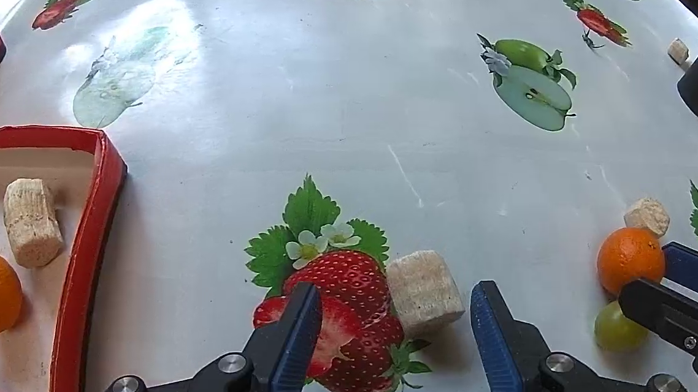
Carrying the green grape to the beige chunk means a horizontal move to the left in the frame.
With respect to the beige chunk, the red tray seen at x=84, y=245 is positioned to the left in the frame.
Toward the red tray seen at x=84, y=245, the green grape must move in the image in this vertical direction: up.
